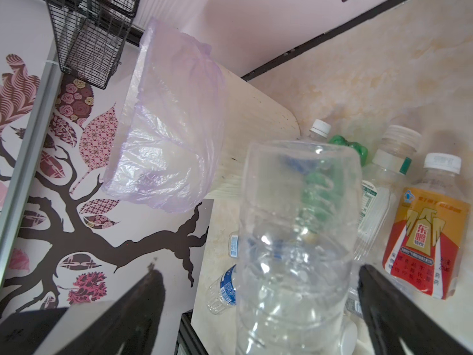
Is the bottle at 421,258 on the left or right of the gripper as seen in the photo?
Should be right.

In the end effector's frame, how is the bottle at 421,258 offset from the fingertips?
It's 15.8 cm right, 9.0 cm down and 8.0 cm forward in the gripper's frame.

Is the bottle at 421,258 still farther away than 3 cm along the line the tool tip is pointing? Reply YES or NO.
YES

